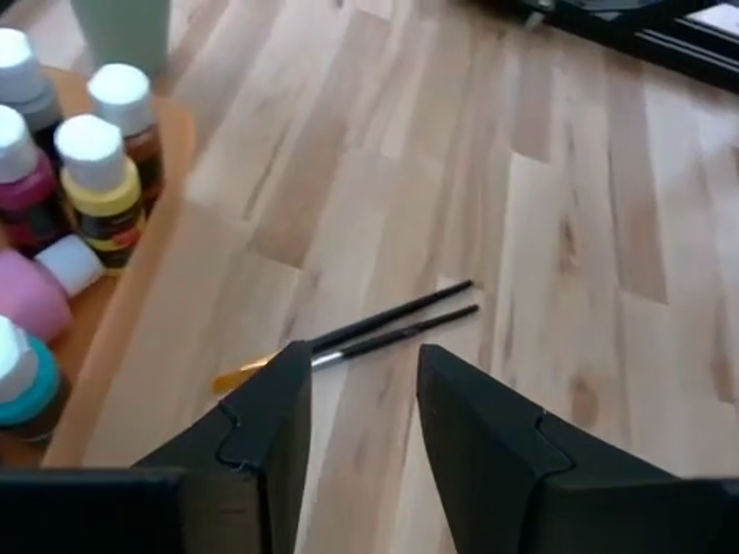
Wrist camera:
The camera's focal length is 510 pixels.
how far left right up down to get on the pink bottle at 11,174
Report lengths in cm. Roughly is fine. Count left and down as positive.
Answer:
15, -3
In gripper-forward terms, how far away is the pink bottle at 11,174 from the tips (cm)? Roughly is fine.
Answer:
13
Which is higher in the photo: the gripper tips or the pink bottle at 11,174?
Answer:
the pink bottle at 11,174
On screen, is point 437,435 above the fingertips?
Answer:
no
